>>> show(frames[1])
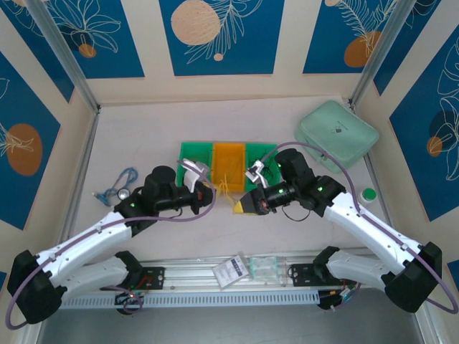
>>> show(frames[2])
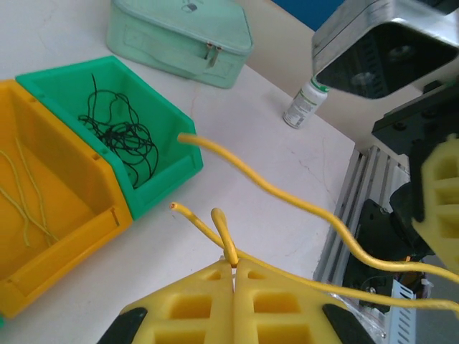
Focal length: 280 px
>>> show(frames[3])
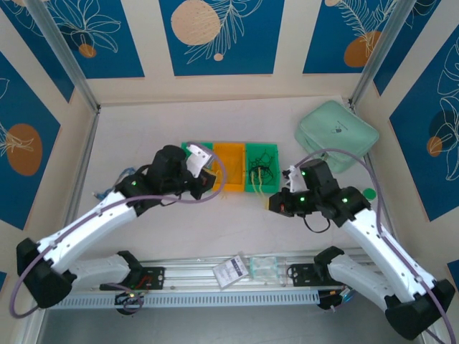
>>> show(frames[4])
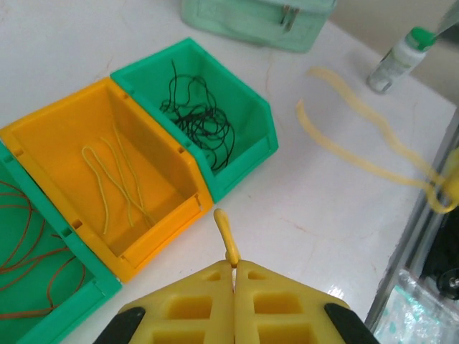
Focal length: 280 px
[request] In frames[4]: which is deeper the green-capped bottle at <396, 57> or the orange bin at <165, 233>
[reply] The green-capped bottle
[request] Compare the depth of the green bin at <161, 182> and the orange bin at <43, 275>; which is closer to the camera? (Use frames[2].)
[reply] The orange bin
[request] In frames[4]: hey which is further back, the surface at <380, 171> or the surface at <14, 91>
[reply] The surface at <380, 171>
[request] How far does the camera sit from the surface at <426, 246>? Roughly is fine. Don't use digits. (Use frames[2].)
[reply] Thirty-five centimetres
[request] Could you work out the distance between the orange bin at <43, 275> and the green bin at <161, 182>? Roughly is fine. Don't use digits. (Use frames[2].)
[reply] Fourteen centimetres
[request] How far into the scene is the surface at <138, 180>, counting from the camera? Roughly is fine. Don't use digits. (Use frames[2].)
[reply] Thirty-five centimetres
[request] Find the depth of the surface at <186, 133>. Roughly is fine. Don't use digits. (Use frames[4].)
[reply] Thirty-seven centimetres
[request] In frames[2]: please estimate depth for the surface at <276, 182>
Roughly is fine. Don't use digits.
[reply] Forty-five centimetres
